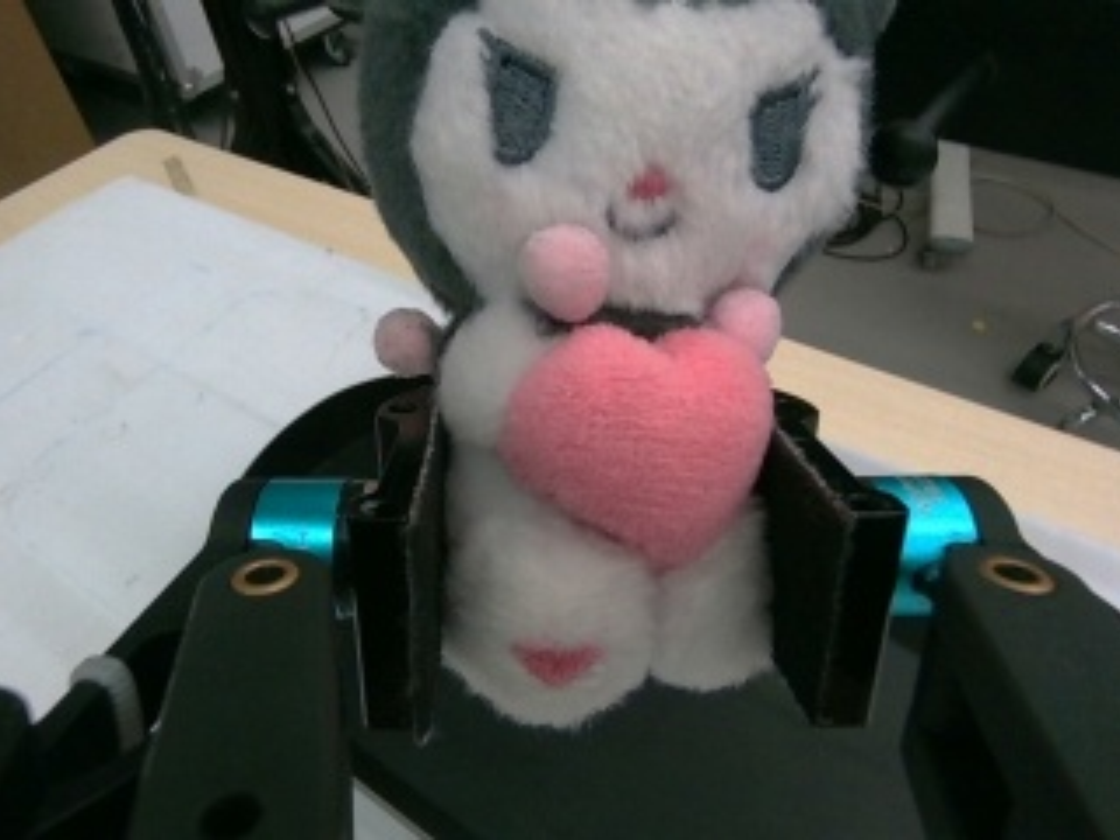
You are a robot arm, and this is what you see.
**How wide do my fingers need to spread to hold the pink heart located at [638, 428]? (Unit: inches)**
1.1 in

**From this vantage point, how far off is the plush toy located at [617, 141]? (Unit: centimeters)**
7.4 cm

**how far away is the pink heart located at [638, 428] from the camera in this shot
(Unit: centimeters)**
7.6 cm

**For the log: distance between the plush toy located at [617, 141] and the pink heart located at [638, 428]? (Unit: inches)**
1.1 in

